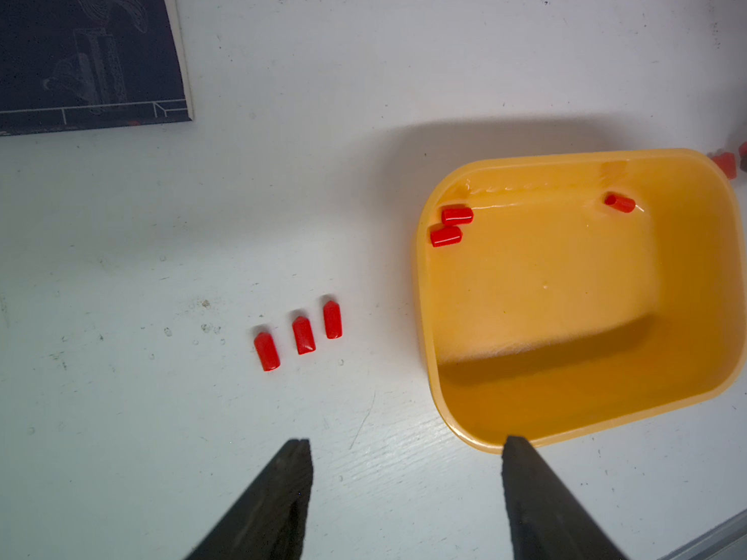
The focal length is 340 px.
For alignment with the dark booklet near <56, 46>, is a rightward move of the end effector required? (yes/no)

No

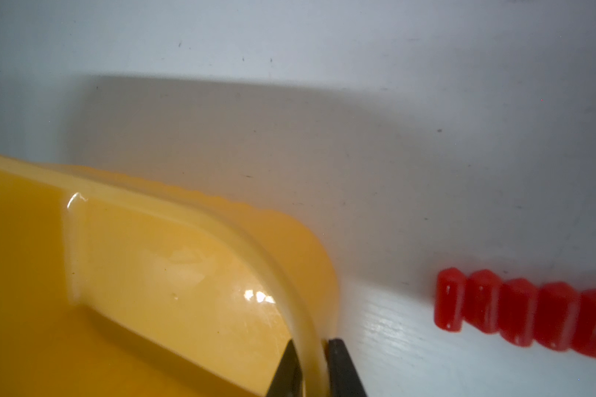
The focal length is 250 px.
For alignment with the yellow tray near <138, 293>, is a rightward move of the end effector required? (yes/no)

No

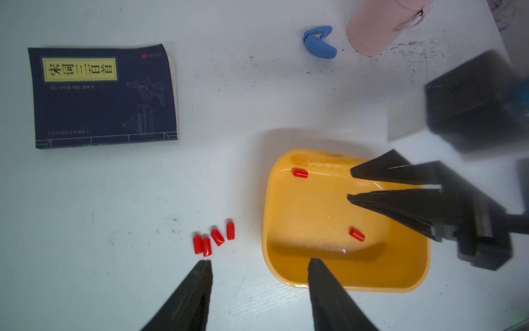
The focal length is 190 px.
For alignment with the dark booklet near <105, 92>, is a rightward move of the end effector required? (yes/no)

No

